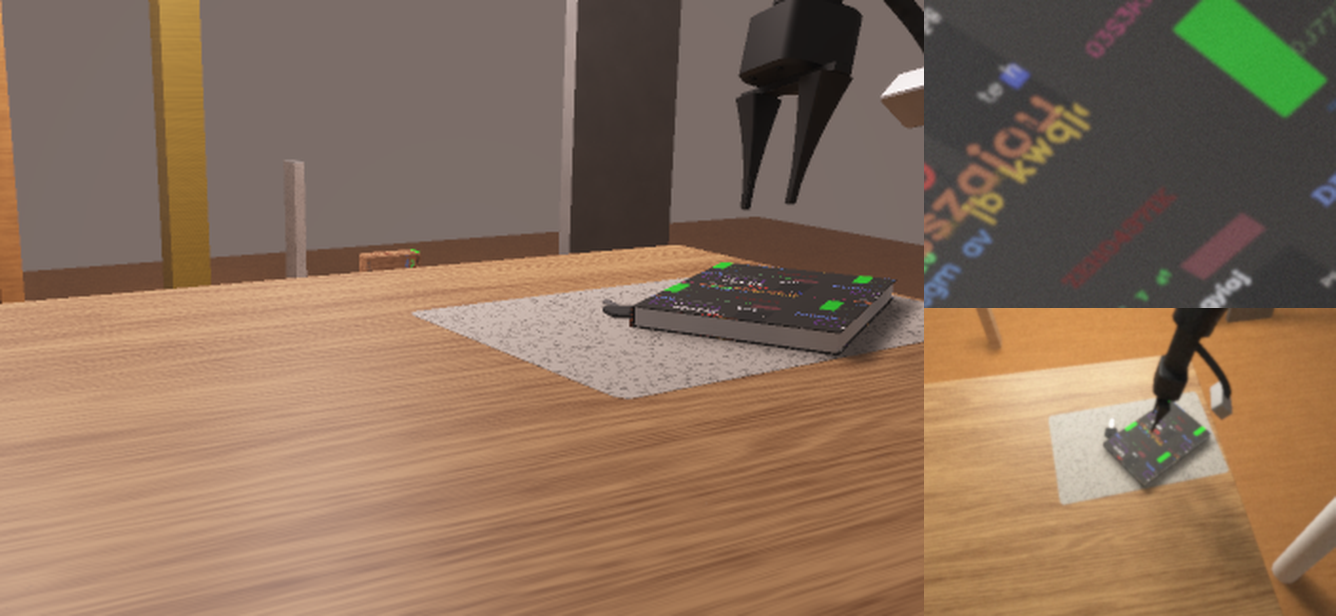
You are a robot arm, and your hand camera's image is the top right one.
distance camera to the book at pixel column 1028, row 133 - 14.7 cm
lens-to-point column 1163, row 90 distance - 14.6 cm
point column 1028, row 128 observed depth - 14.6 cm
point column 945, row 88 distance from lens - 13.9 cm
the book at pixel column 1028, row 133–point column 1239, row 191 distance - 4.2 cm
depth to point column 1159, row 4 - 13.7 cm
